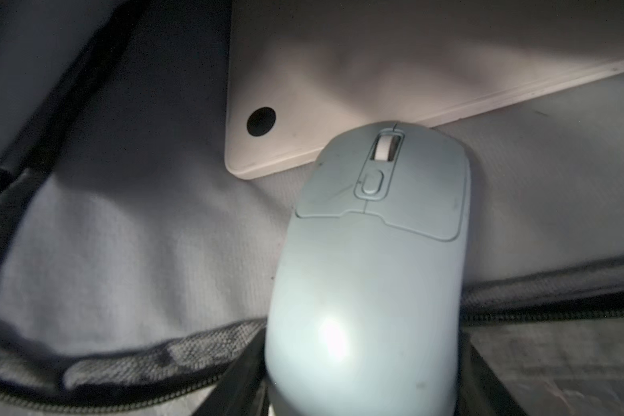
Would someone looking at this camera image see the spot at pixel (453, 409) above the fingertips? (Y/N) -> N.
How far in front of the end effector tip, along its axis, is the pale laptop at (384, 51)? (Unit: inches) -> Looks like 3.3 in.
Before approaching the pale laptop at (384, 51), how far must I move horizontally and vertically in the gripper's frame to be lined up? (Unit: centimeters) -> It's 1.5 cm right and 8.8 cm up.
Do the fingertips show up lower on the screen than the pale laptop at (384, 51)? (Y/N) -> Y.
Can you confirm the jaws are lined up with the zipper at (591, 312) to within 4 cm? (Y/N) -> N
